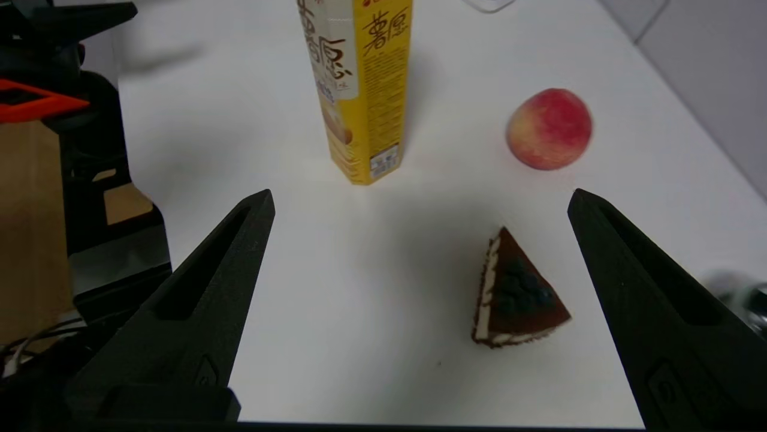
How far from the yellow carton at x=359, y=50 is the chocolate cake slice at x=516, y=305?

That's roughly 22.2 cm.

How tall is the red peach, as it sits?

It's 7.6 cm tall.

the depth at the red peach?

Around 37.5 cm.

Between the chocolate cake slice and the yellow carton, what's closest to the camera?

That's the yellow carton.

